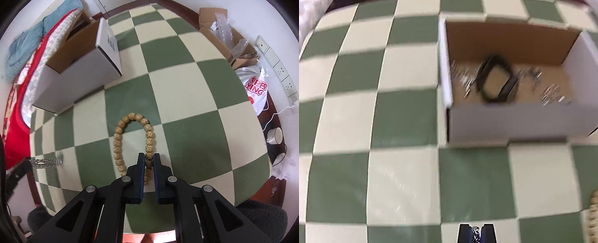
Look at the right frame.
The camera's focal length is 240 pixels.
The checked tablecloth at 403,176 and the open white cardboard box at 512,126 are 11.7 cm apart.
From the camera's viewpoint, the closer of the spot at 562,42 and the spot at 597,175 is the spot at 597,175.
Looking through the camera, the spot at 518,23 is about 24.9 cm away.
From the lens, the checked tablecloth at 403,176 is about 22.8 cm away.
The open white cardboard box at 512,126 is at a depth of 22.3 cm.
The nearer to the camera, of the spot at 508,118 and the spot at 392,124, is the spot at 508,118.
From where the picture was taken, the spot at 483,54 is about 28.9 cm away.
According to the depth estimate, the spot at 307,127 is 25.9 cm from the camera.
